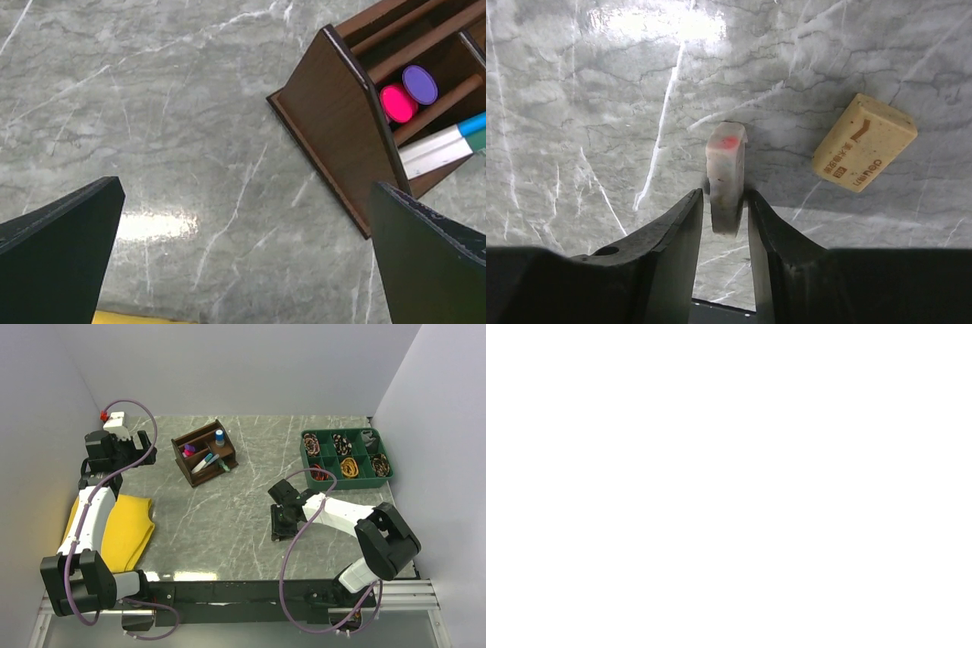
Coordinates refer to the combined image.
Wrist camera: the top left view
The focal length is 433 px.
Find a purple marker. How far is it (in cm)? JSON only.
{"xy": [417, 82], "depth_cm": 25.9}
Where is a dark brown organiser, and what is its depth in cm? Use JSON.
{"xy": [340, 125], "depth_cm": 29.7}
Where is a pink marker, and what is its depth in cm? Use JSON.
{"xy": [396, 102], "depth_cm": 27.9}
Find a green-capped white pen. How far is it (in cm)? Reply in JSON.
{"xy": [454, 143], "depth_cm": 31.0}
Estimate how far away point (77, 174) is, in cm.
34.0
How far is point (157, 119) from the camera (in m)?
0.364
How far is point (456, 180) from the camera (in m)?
0.400
